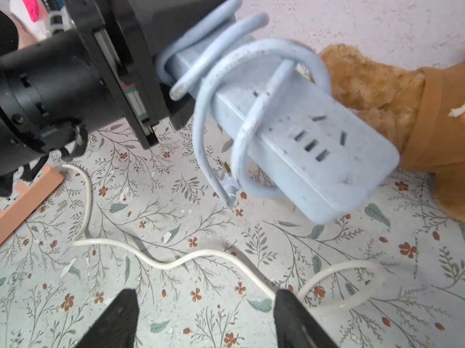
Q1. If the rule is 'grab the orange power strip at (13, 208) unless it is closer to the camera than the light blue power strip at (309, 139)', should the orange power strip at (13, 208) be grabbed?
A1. yes

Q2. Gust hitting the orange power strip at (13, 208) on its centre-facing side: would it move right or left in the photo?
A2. left

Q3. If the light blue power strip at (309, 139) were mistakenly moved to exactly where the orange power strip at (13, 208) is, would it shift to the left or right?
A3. left

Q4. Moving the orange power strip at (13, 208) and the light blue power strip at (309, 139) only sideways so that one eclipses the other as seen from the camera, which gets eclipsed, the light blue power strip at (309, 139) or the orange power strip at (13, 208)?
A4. the orange power strip

